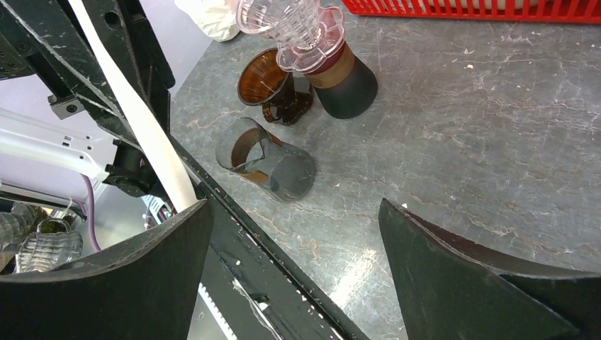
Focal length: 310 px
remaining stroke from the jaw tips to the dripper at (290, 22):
9.0 inches
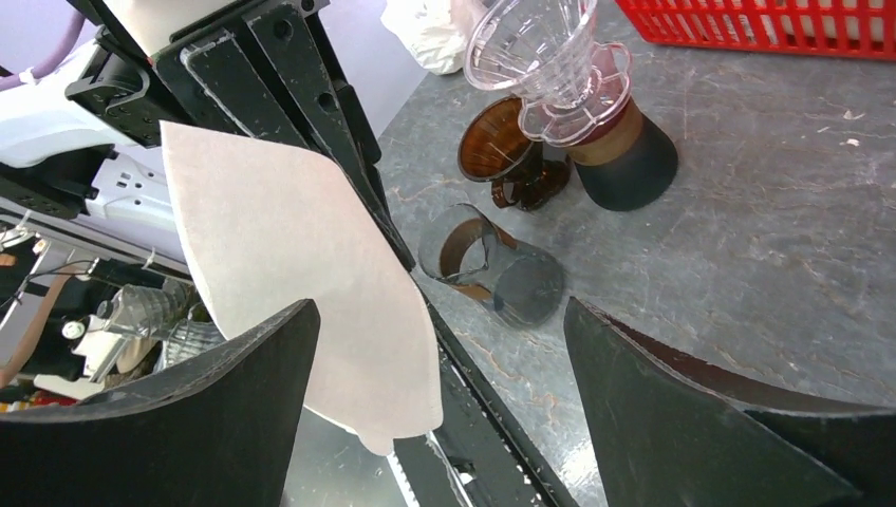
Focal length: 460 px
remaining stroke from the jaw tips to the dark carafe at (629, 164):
9.0 inches
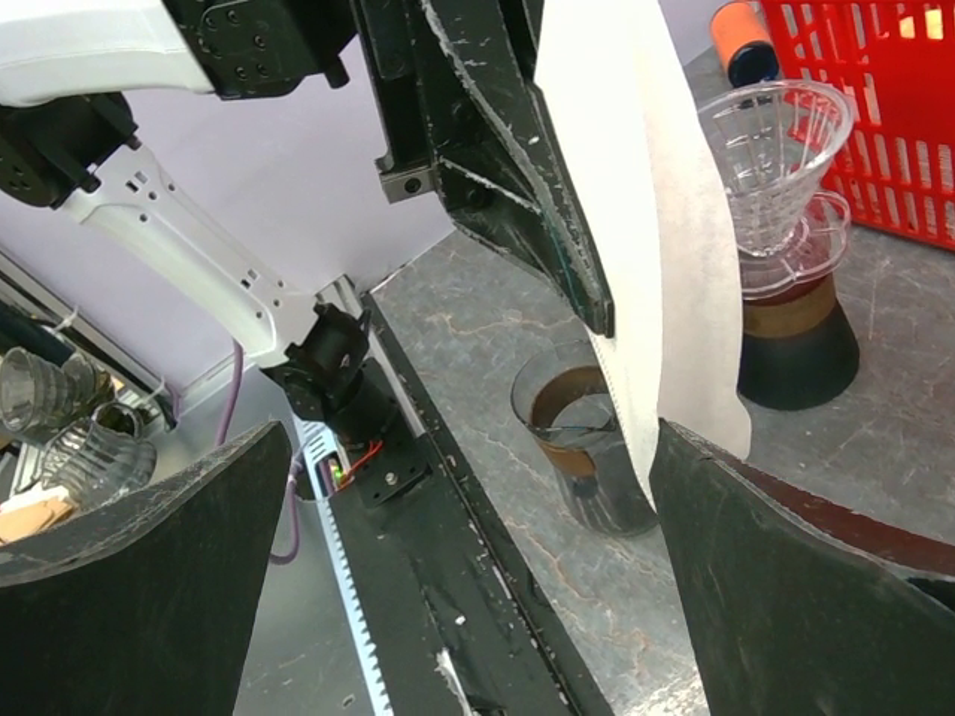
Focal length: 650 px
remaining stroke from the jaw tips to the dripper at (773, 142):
10.2 inches
